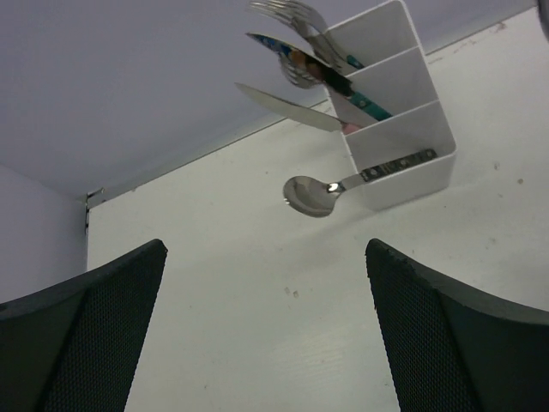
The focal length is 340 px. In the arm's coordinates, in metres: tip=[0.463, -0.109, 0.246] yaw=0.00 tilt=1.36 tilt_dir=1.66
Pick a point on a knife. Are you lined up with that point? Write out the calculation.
Knife: at (307, 116)
Where the gripper would land if it went straight down: (350, 334)
Gap right in the image ~ 0.003 m
Gap up in the image ~ 0.166 m
Image right, in the arm's axes = (cos(yaw), sin(yaw)) = (cos(0.00), sin(0.00)) = (1.000, 0.000)
Image up, in the arm's axes = (-sin(yaw), cos(yaw)) = (0.000, 1.000)
Move = gap right * image right + gap up * image up = 0.003 * (1.000, 0.000) + 0.166 * (0.000, 1.000) = (0.003, 0.166) m
Goal = tip + move = (0.463, -0.109) + (0.003, 0.166) = (0.466, 0.057) m
Distance to move = sqrt(0.003**2 + 0.166**2) = 0.166 m
Lined up (within 0.02 m)? 0.166 >= 0.02, so no
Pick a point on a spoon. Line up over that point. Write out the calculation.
Spoon: at (311, 196)
Where the gripper would land if it went straight down: (350, 334)
Gap right in the image ~ 0.001 m
Gap up in the image ~ 0.087 m
Image right, in the arm's axes = (cos(yaw), sin(yaw)) = (cos(0.00), sin(0.00)) = (1.000, 0.000)
Image up, in the arm's axes = (-sin(yaw), cos(yaw)) = (0.000, 1.000)
Move = gap right * image right + gap up * image up = 0.001 * (1.000, 0.000) + 0.087 * (0.000, 1.000) = (0.001, 0.087) m
Goal = tip + move = (0.463, -0.109) + (0.001, 0.087) = (0.464, -0.022) m
Distance to move = sqrt(0.001**2 + 0.087**2) = 0.087 m
Lined up before the move (within 0.02 m)? 0.087 >= 0.02, so no
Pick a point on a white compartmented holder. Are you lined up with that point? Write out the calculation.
White compartmented holder: at (380, 36)
Where the gripper would land if it went straight down: (350, 334)
Gap right in the image ~ 0.080 m
Gap up in the image ~ 0.267 m
Image right, in the arm's axes = (cos(yaw), sin(yaw)) = (cos(0.00), sin(0.00)) = (1.000, 0.000)
Image up, in the arm's axes = (-sin(yaw), cos(yaw)) = (0.000, 1.000)
Move = gap right * image right + gap up * image up = 0.080 * (1.000, 0.000) + 0.267 * (0.000, 1.000) = (0.080, 0.267) m
Goal = tip + move = (0.463, -0.109) + (0.080, 0.267) = (0.543, 0.158) m
Distance to move = sqrt(0.080**2 + 0.267**2) = 0.279 m
Lined up (within 0.02 m)? 0.279 >= 0.02, so no
